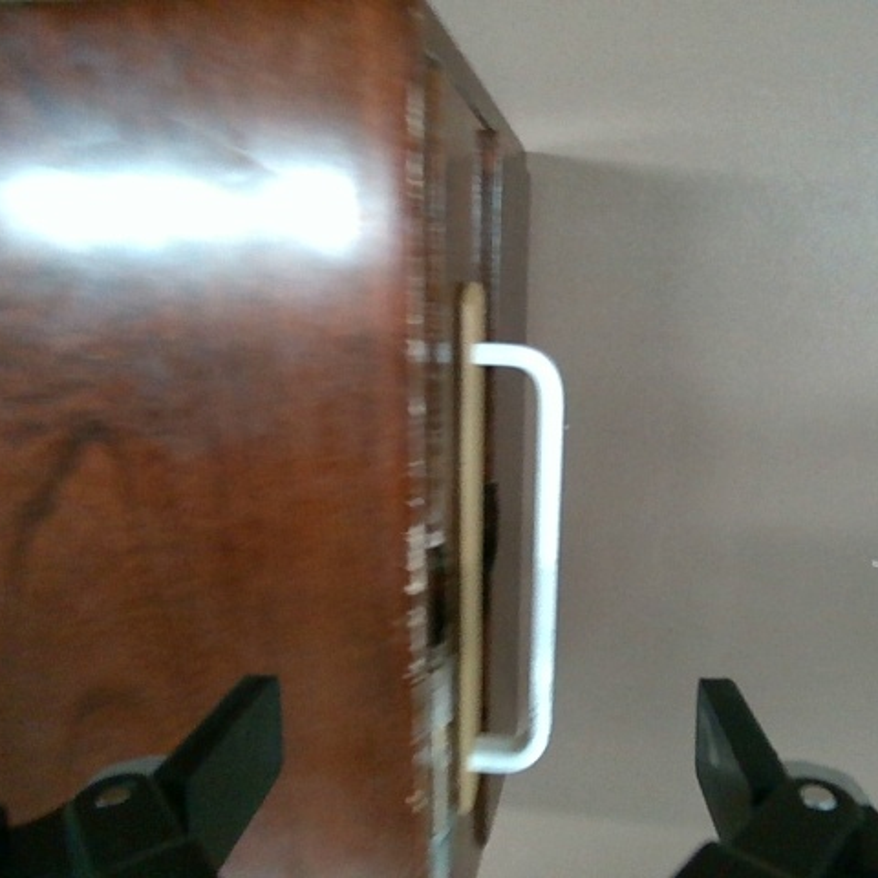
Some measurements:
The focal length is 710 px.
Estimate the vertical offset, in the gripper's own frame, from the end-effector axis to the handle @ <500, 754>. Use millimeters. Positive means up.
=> -69
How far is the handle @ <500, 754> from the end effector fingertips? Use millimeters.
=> 128
